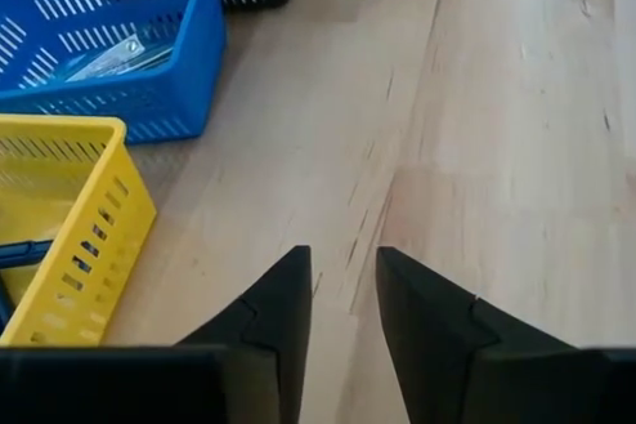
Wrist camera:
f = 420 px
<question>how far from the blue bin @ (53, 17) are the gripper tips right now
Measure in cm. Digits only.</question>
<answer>29</answer>
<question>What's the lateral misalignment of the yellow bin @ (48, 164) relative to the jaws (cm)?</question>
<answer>14 to the left</answer>
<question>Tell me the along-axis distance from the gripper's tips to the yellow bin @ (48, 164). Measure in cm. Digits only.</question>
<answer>10</answer>
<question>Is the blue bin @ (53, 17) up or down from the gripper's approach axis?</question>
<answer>up</answer>
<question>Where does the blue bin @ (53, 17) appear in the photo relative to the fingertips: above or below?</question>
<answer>above</answer>
